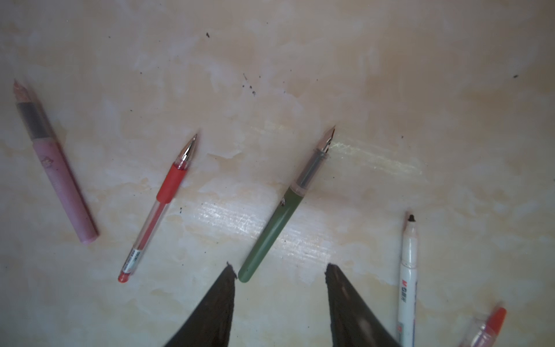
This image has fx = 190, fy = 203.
If tape were laid horizontally from the left edge of the picture, which would it reach only using more tape, the red pen at 178,170 or the lilac-pink pen at 68,195? -> The red pen
Is a rightward move in the image the correct choice for getting from the lilac-pink pen at 68,195 to the red pen at 178,170? -> Yes
